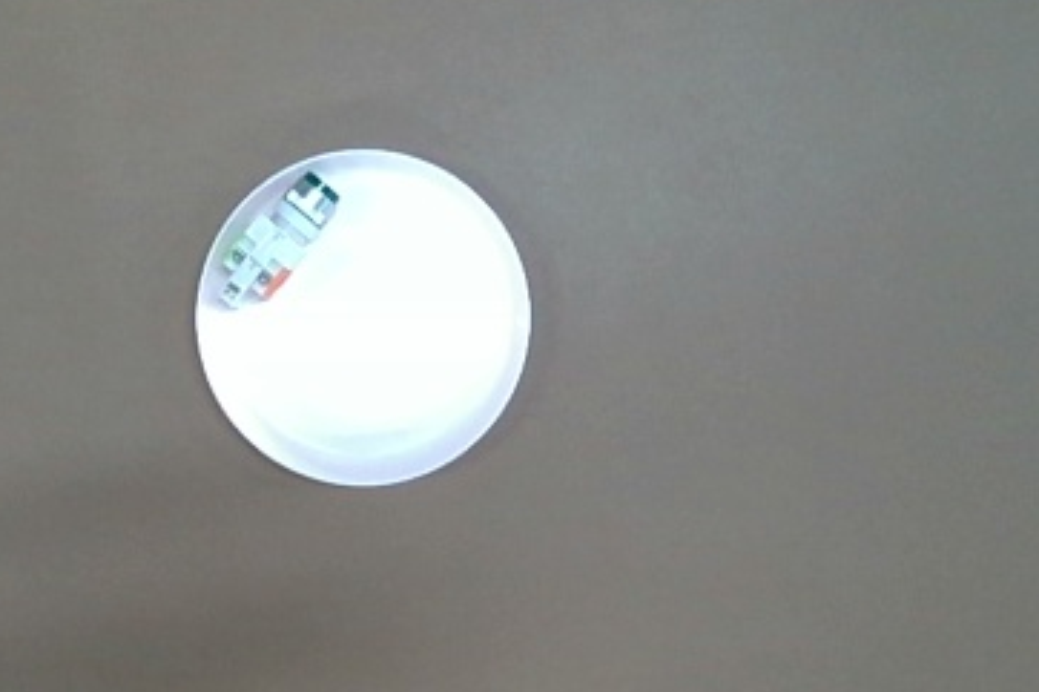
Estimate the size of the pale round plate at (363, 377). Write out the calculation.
True size ≈ 18.4 cm
Edges: (363, 150), (363, 483)
Apparent size = 483 - 150 = 333 px
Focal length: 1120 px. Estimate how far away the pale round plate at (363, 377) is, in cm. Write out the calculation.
Depth = focal length × true size / apparent size = 1120 × 18.4 / 333 = 61.9 cm
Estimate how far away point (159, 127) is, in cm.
61.6
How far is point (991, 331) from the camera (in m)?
0.619
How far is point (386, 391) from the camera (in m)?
0.630
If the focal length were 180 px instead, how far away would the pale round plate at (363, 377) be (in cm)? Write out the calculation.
Depth = focal length × true size / apparent size = 180 × 18.4 / 333 = 9.9 cm
